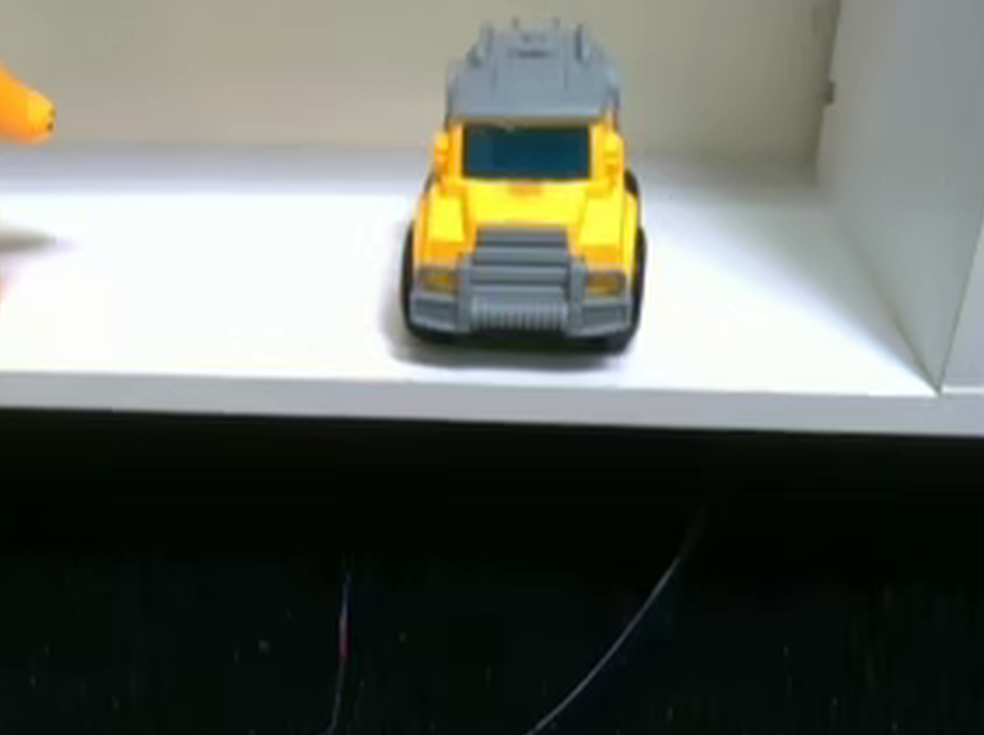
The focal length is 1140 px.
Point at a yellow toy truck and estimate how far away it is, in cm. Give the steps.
Pixel: (527, 194)
Edges: (523, 26), (523, 341)
Span in the image = 341 - 26 = 315 px
Real span ≈ 8.2 cm
Distance = focal length · real span / span in the image = 1140 · 8.2 / 315 = 29.7 cm
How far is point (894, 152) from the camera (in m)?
0.34
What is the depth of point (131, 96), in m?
0.47
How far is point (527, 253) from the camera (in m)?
0.28
